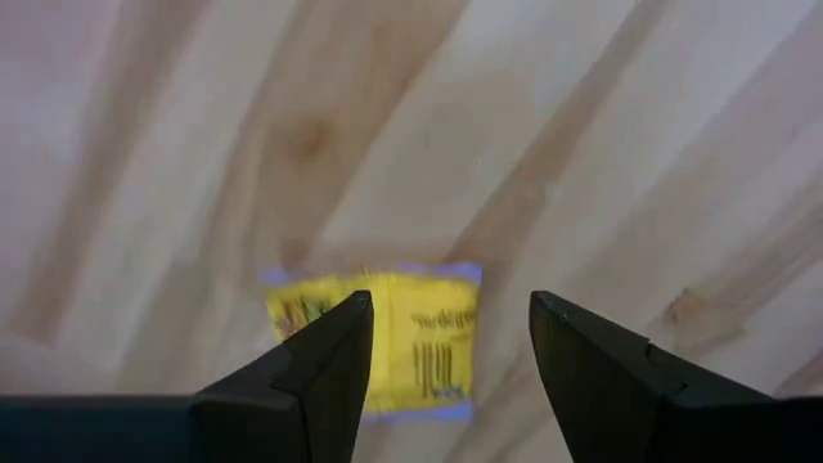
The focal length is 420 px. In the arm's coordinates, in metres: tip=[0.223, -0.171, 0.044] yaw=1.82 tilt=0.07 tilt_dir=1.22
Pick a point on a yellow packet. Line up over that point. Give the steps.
Yellow packet: at (425, 302)
Spot straight below the gripper: (433, 230)
Gap right in the picture ≈ -0.005 m
Gap up in the picture ≈ -0.023 m
Picture right, in the arm's axes = (cos(yaw), sin(yaw)) = (cos(1.82), sin(1.82)) = (-0.247, 0.969)
Picture up, in the arm's axes = (-sin(yaw), cos(yaw)) = (-0.969, -0.247)
Move = gap right × picture right + gap up × picture up = -0.005 × (-0.247, 0.969) + (-0.023) × (-0.969, -0.247) = (0.024, 0.001) m
Goal = tip + move = (0.223, -0.171) + (0.024, 0.001) = (0.247, -0.170) m
Distance to move = √(0.024² + 0.001²) = 0.024 m
Already lined up (within 0.02 m)? 0.024 ≥ 0.02, so no
